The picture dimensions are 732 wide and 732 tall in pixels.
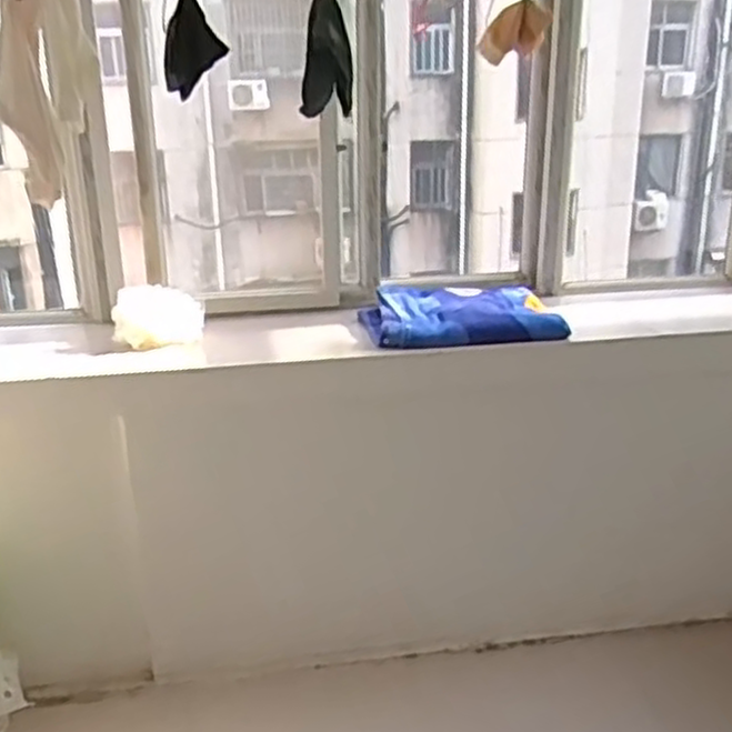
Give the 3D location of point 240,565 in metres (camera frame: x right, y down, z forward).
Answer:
(-0.348, 0.555, 2.190)

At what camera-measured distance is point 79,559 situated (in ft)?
7.024

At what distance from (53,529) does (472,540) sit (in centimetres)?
117.6

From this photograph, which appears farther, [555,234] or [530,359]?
[555,234]

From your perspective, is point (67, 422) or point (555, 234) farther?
point (555, 234)

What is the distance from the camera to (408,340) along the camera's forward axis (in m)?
2.014

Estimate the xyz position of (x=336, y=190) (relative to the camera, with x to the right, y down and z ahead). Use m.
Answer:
(-0.088, -0.515, 2.369)

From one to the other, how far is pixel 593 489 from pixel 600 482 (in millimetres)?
27

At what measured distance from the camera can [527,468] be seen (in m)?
2.305

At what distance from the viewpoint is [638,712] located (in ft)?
7.440

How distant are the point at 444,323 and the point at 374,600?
2.746ft

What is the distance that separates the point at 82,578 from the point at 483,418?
1.194m

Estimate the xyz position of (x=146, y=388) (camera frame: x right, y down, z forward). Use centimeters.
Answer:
(-56.6, 5.7, 204.3)

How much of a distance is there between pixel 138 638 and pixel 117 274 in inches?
39.88

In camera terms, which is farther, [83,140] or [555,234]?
[555,234]

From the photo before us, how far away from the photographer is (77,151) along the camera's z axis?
215.6cm

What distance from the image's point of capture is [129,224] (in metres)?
2.239

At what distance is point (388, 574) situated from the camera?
2.298m

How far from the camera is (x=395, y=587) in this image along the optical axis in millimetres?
2298

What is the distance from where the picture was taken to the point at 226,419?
84.69 inches

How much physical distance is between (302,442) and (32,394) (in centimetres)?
71.3
